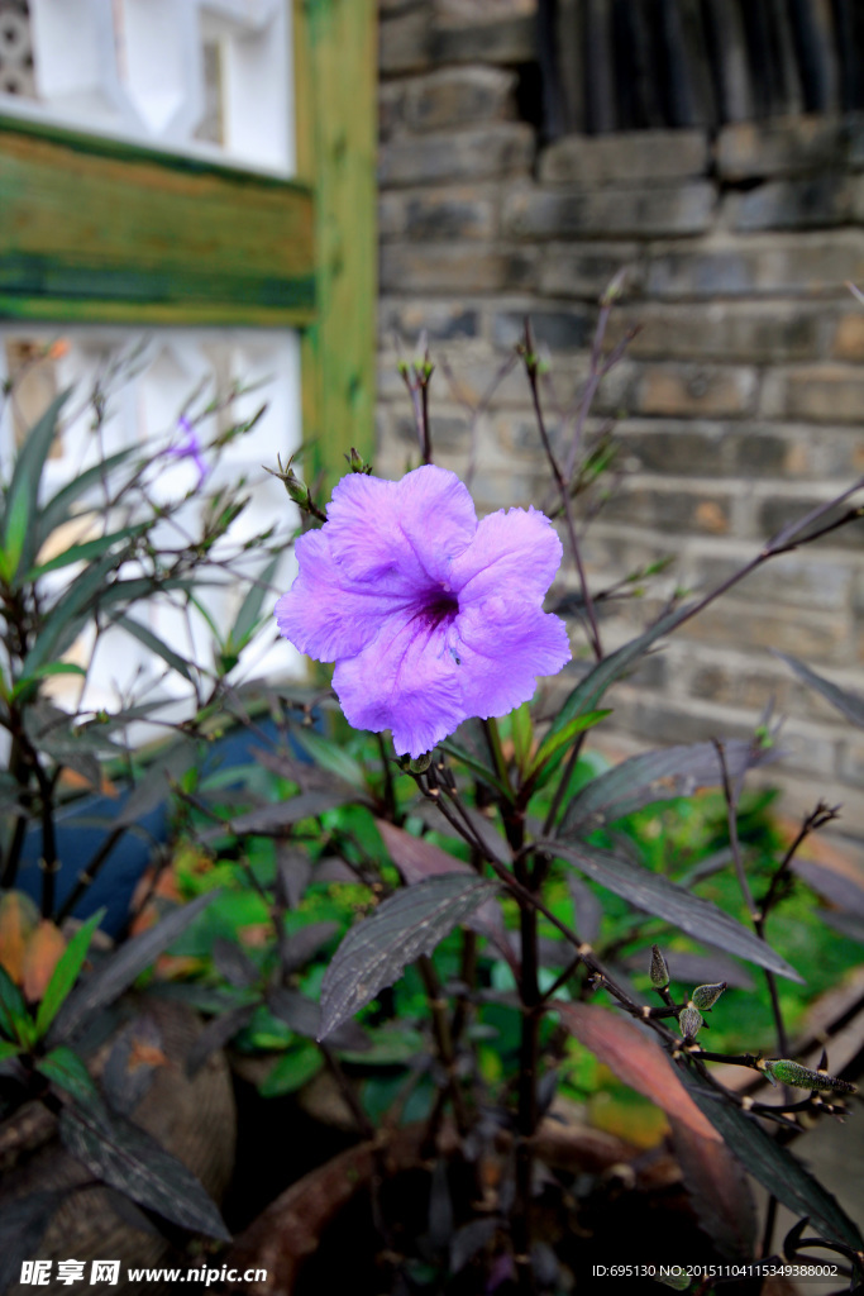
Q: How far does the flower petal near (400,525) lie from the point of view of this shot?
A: 211 millimetres.
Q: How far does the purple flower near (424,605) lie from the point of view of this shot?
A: 221 millimetres.
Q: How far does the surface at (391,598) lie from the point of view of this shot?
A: 218 millimetres.
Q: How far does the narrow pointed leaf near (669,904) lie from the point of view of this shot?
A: 242 millimetres.
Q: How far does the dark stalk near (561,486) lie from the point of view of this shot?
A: 280 millimetres.
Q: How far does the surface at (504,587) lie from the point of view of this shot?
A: 207 millimetres.
